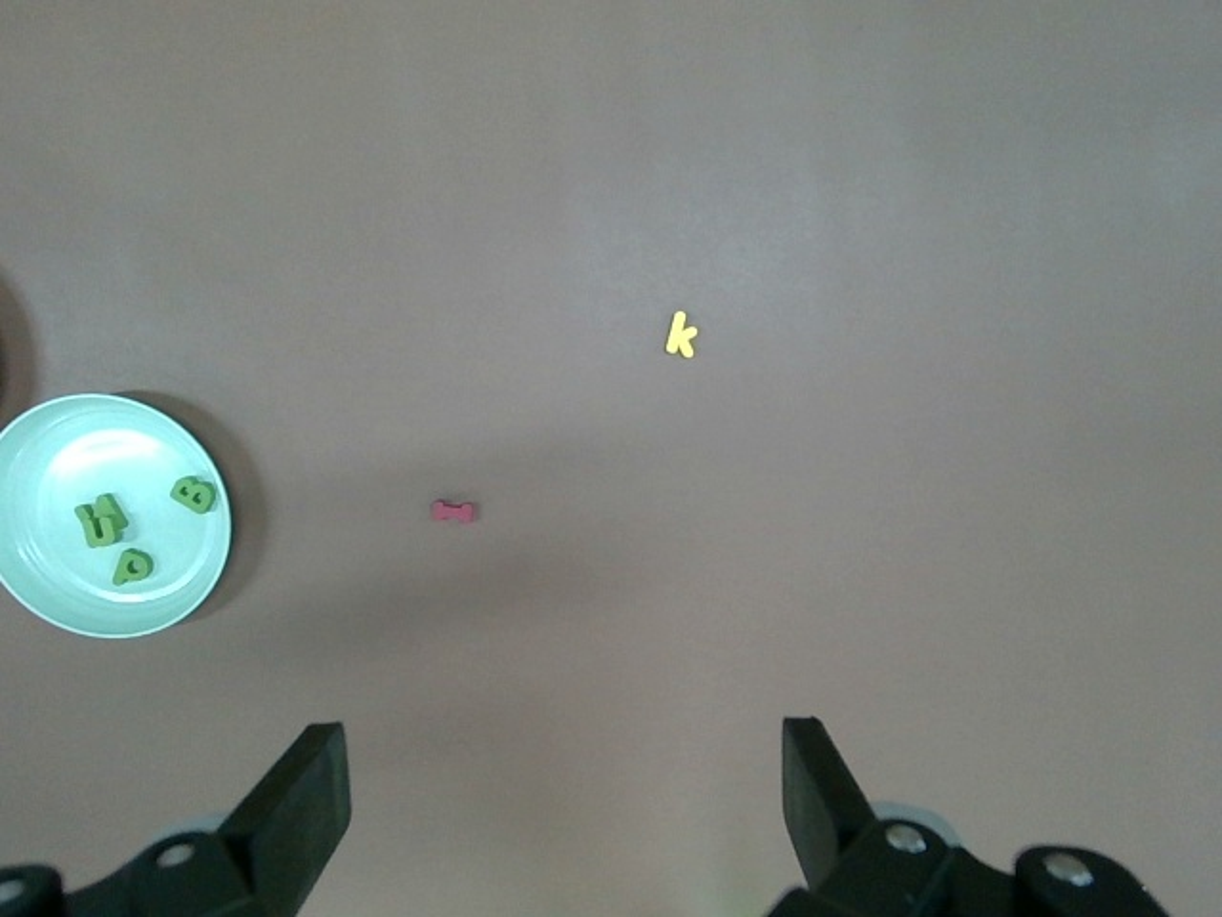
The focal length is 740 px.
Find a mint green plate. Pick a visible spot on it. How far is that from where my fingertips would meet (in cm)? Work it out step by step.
Where the fingertips would meet: pixel (565, 731), depth ≈ 16.4 cm
Mint green plate: pixel (73, 449), depth ≈ 59.4 cm
Forward = object depth - fingertip depth = 59.4 - 16.4 = 43.0 cm
Right of the fingertips ≈ -42.8 cm
Down from the fingertips ≈ -6.9 cm
Straight-line distance = √(forward² + right² + down²) = √(43.0² + (-42.8)² + (-6.9)²) = 61.1 cm
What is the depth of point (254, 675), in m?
0.633
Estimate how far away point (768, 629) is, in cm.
63.7
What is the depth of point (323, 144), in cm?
56.8
